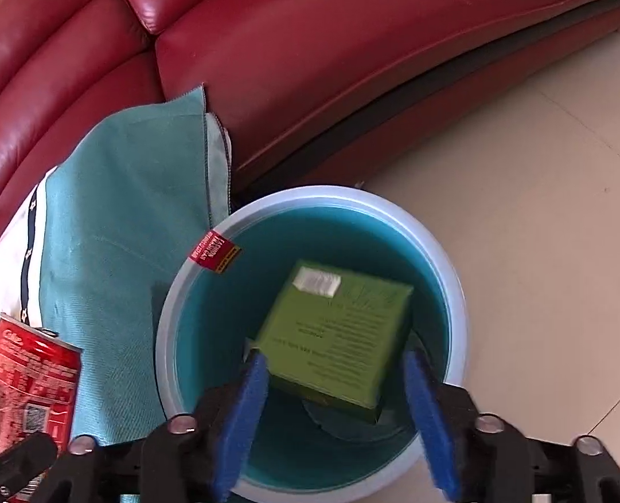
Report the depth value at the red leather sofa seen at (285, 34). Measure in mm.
~442 millimetres.

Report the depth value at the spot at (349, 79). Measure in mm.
~432 millimetres.

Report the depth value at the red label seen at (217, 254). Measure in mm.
~295 millimetres.

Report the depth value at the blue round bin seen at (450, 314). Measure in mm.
~198 millimetres.

